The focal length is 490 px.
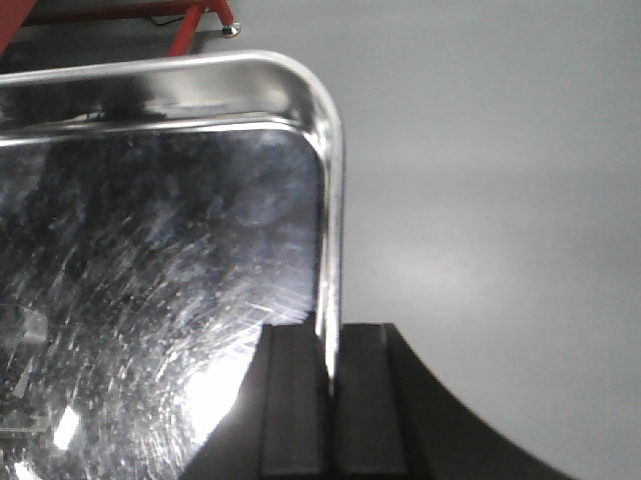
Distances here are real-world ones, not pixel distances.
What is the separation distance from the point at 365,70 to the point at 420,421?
1.751m

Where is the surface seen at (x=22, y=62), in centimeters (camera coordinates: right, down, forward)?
(-108.3, -59.4, 183.2)

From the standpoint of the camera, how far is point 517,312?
1224 millimetres

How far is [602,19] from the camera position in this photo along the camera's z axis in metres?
1.584

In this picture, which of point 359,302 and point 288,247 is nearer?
point 288,247

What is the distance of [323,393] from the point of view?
10.2 centimetres

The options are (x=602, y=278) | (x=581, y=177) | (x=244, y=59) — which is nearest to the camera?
(x=244, y=59)

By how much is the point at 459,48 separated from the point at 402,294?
89.0 centimetres

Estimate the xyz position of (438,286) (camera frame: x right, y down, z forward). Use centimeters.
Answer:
(30.9, 16.2, 130.3)

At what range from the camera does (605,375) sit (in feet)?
3.557

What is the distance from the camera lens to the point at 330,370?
113 mm

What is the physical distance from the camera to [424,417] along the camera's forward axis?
8.6 centimetres

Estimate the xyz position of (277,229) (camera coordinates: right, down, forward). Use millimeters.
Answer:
(-18, 2, 219)

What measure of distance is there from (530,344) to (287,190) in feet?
3.707

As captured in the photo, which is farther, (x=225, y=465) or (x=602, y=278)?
(x=602, y=278)

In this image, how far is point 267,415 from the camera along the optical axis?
0.095 meters

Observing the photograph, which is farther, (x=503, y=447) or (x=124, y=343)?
(x=124, y=343)

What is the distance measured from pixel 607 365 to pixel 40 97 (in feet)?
4.013

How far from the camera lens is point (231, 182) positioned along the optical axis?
0.250 m

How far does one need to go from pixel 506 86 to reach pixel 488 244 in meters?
0.549

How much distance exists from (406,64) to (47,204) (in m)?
1.563

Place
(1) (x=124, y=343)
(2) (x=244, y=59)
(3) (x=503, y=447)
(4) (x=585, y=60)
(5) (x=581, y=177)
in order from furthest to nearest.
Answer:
1. (4) (x=585, y=60)
2. (5) (x=581, y=177)
3. (1) (x=124, y=343)
4. (2) (x=244, y=59)
5. (3) (x=503, y=447)

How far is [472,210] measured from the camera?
4.530 ft
